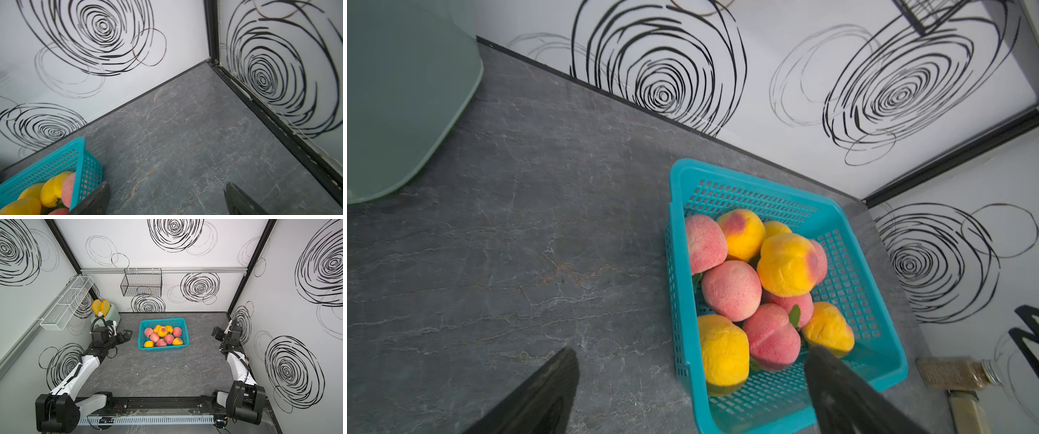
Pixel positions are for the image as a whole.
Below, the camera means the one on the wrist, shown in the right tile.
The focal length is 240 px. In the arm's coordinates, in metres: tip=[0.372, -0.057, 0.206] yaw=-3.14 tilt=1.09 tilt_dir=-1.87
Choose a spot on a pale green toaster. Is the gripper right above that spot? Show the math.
Pale green toaster: at (403, 112)
Going straight down, the gripper lands at: (590, 368)
Error right in the picture ≈ -0.192 m
Error up in the picture ≈ 0.164 m
Picture right, in the arm's axes = (cos(yaw), sin(yaw)) = (cos(-3.14), sin(-3.14)) = (-1.000, -0.002)
Picture up, in the arm's axes = (-sin(yaw), cos(yaw)) = (0.002, -1.000)
Move = error right * picture right + error up * picture up = -0.192 * (-1.000, -0.002) + 0.164 * (0.002, -1.000) = (0.192, -0.164) m
Target = tip + move = (0.372, -0.057) + (0.192, -0.164) = (0.564, -0.221) m
Distance to move = sqrt(0.192^2 + (-0.164)^2) = 0.253 m
Lined up (within 0.02 m)? 0.253 >= 0.02, so no
